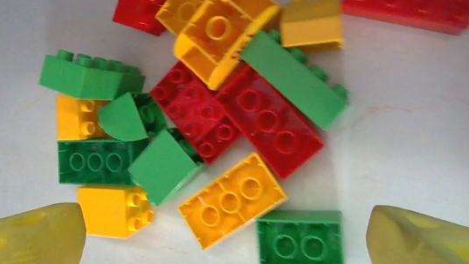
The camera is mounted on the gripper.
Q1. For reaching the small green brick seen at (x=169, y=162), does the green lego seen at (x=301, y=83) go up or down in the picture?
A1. Down

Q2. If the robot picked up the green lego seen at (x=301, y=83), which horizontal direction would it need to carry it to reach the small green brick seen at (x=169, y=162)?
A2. Left

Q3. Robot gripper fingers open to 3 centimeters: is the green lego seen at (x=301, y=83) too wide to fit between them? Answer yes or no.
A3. No

